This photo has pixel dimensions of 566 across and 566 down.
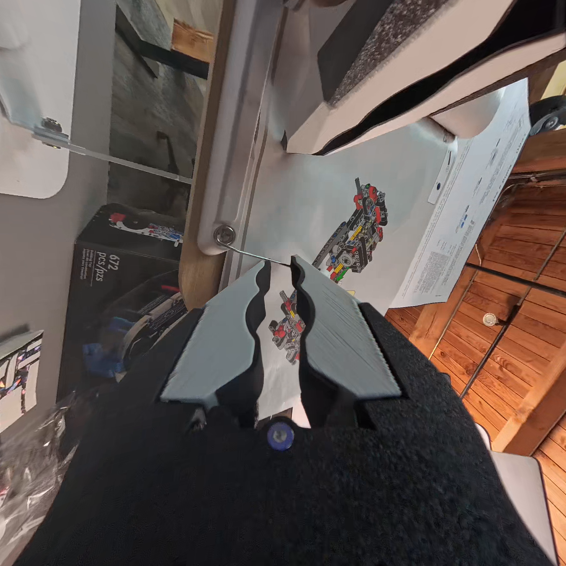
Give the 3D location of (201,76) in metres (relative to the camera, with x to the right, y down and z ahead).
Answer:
(-0.495, -1.260, 1.449)

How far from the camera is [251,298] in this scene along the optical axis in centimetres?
9.9

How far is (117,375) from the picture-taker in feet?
0.929

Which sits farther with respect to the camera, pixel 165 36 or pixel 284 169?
pixel 165 36

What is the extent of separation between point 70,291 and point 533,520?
0.518m

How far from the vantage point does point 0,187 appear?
0.166 m

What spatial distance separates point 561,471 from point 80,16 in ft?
10.328

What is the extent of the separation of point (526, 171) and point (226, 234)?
2.978 m

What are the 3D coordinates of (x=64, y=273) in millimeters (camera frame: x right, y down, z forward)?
(-229, -10, 249)

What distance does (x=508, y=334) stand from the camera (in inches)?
89.15

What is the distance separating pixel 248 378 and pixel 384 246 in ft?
0.610

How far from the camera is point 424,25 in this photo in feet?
0.164

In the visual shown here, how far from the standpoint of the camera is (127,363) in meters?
0.282

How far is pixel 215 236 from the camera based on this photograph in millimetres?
123

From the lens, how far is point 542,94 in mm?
2166

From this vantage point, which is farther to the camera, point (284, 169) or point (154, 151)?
point (154, 151)

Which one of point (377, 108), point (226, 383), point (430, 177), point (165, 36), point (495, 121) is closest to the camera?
point (226, 383)
